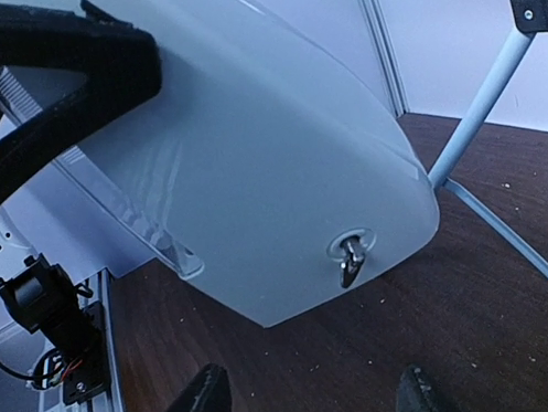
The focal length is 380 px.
Looking through the camera, pixel x=515, y=59 is about 15.9 cm away.
Looking through the camera, pixel x=465, y=48 is about 57.9 cm away.
Looking through the camera, pixel x=371, y=171 is about 11.7 cm away.
Looking through the camera, pixel x=481, y=107 is about 19.4 cm away.
Looking through the camera, pixel x=261, y=231 is about 12.5 cm away.
Looking through the camera, pixel x=29, y=307 is about 36.1 cm away.
Pixel x=351, y=271 has a depth from the camera of 14.3 cm.
Pixel x=371, y=171 and pixel x=351, y=271 sit about 4.5 cm from each other.
